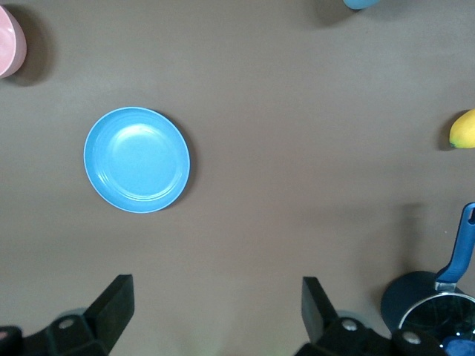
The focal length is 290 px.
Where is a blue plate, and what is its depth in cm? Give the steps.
Position in the image: (136, 151)
Edges: (84, 159), (189, 159)
Apparent size = 189 - 84 = 105 px
Actual size ≈ 19.8 cm
Depth = focal length · actual size / apparent size = 290 · 19.8 / 105 = 54.7 cm
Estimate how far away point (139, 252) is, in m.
0.60
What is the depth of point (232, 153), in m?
0.55
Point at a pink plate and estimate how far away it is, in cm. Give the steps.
Position in the image: (17, 40)
Edges: (13, 17), (13, 73)
Apparent size = 73 - 17 = 56 px
Actual size ≈ 8.8 cm
Depth = focal length · actual size / apparent size = 290 · 8.8 / 56 = 45.6 cm
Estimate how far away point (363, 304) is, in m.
0.61
